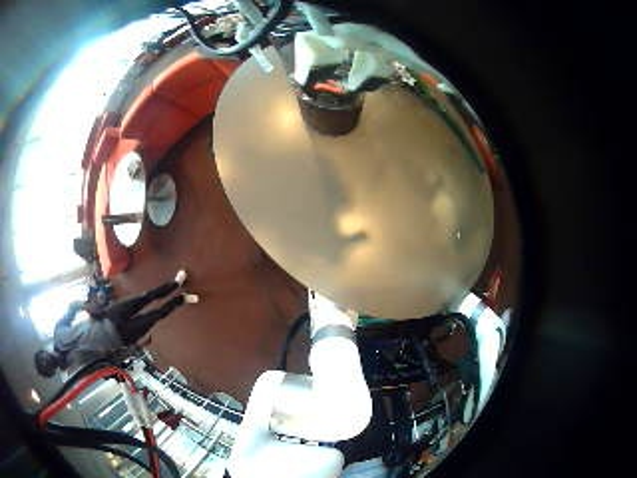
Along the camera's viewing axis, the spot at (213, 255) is 134.7 cm out.
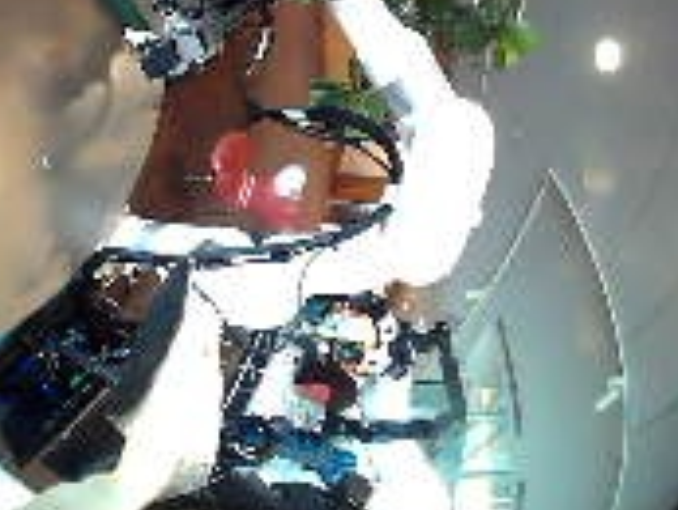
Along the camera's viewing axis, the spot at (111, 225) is 41.4 cm out.
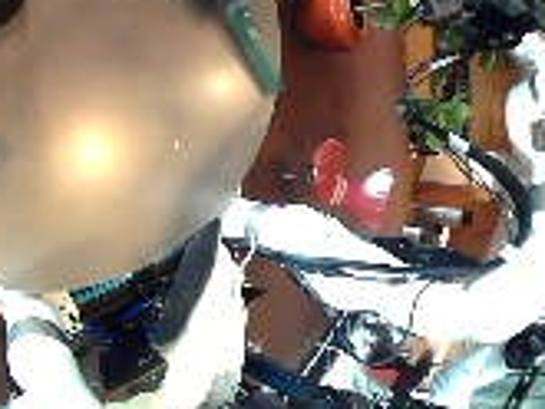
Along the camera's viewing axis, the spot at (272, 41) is 54.5 cm out.
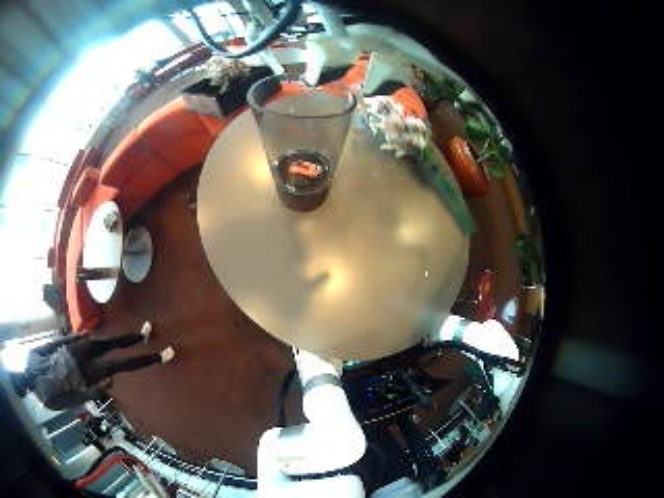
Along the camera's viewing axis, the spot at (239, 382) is 118.9 cm out.
